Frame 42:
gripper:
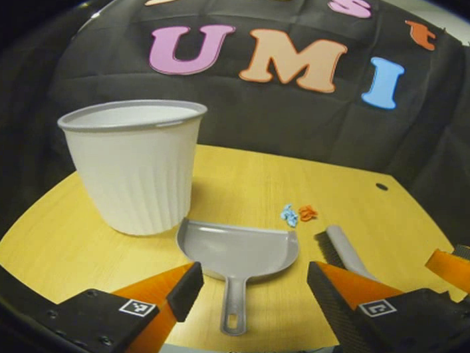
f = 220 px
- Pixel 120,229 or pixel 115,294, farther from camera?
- It's pixel 120,229.
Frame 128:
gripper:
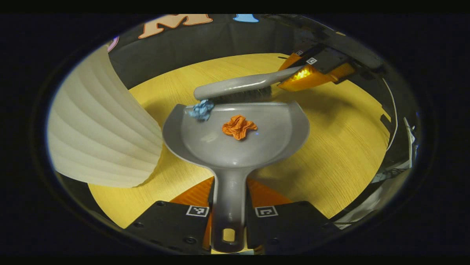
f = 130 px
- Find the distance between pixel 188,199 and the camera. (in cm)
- I'd say 8.5 centimetres.
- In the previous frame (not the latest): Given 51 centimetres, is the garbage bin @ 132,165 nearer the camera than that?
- yes
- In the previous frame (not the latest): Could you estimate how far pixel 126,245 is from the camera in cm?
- That's 28.5 centimetres.
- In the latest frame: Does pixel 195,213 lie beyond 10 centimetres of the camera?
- no
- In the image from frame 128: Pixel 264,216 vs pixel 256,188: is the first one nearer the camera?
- yes
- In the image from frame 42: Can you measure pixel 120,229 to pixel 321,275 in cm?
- I get 30.4 centimetres.
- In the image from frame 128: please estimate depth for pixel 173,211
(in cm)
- Roughly 6.0 centimetres.
